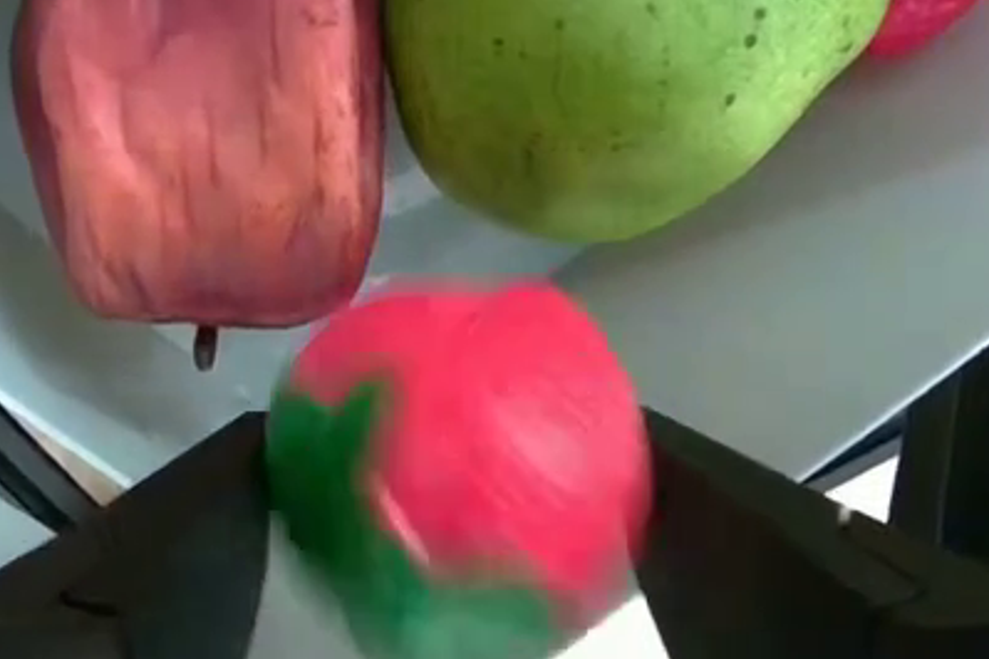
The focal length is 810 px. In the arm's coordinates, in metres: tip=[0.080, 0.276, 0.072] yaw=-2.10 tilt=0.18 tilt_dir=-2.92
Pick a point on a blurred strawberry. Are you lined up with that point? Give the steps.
Blurred strawberry: at (462, 506)
Where the gripper would land: (462, 455)
Offset right in the image ≈ -0.006 m
Offset up in the image ≈ 0.012 m (measured in the arm's xy plane; from this camera angle, the point appears below the landing spot)
Image right, in the arm's axes = (cos(yaw), sin(yaw)) = (cos(-2.10), sin(-2.10)) = (-0.505, -0.863)
Image up, in the arm's axes = (-sin(yaw), cos(yaw)) = (0.863, -0.505)
Move = offset right * image right + offset up * image up = -0.006 * (-0.505, -0.863) + 0.012 * (0.863, -0.505) = (0.013, -0.001) m
Target = tip + move = (0.080, 0.276) + (0.013, -0.001) = (0.093, 0.275) m
Length of the move = sqrt(0.013^2 + (-0.001)^2) = 0.013 m
Lined up (within 0.02 m)? 0.013 < 0.02, so yes
